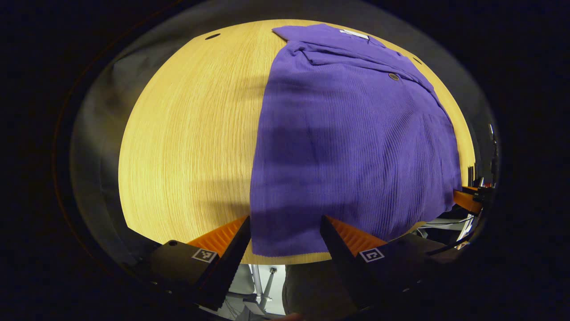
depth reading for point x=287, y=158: 6.0 inches
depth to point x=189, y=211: 6.0 inches
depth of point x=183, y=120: 6.7 inches
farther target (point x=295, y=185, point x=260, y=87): point x=260, y=87
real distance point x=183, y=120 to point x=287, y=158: 6.8 inches
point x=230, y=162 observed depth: 6.3 inches
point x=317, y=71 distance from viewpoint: 6.7 inches
